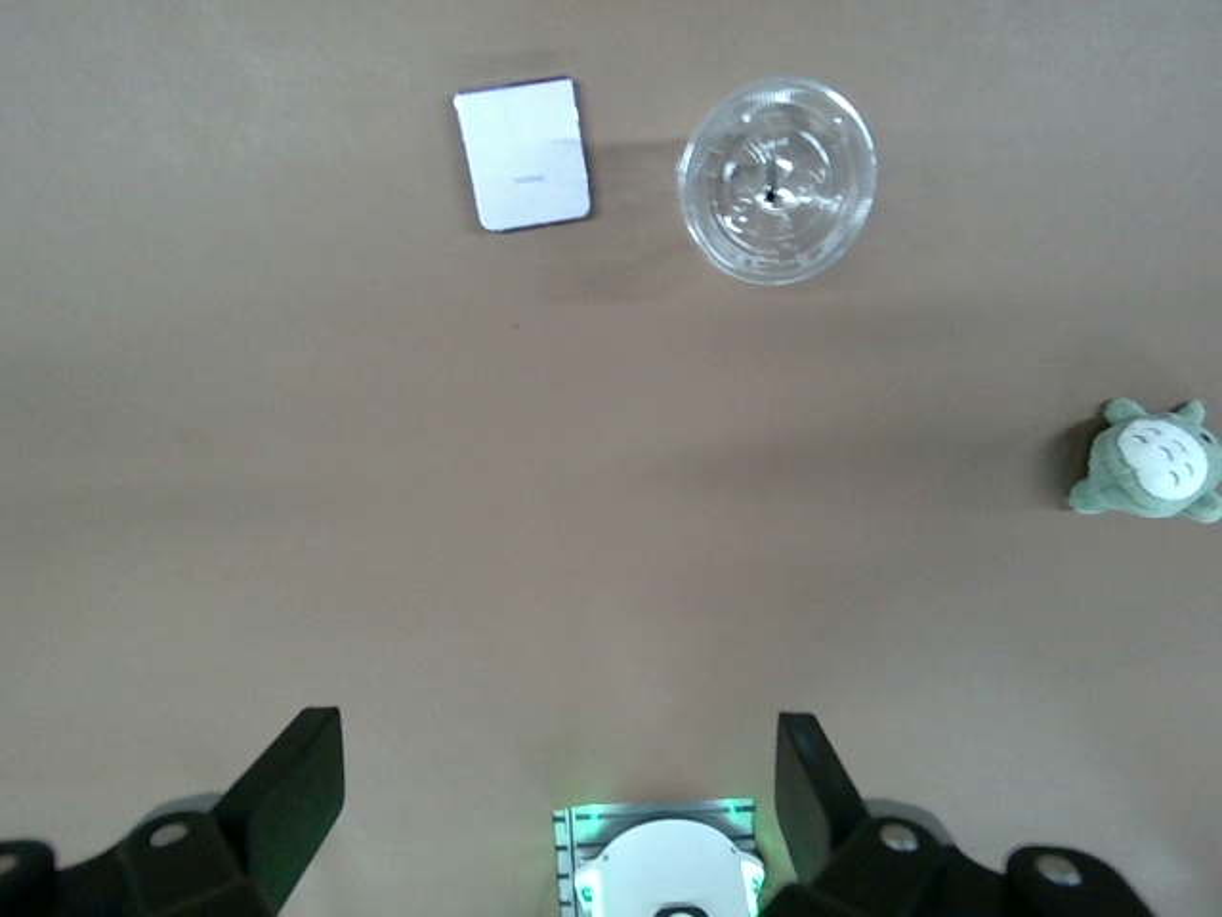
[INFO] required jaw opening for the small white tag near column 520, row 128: 75 millimeters
